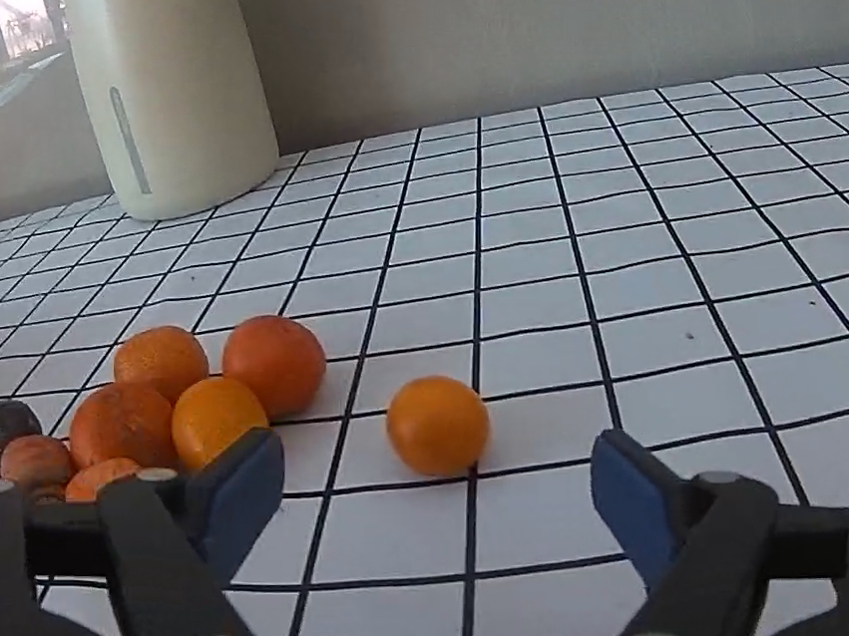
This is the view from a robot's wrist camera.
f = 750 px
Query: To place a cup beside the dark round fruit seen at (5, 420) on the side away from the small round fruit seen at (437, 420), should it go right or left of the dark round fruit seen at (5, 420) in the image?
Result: left
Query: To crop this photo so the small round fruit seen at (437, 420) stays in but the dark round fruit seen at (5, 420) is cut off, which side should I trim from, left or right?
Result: left
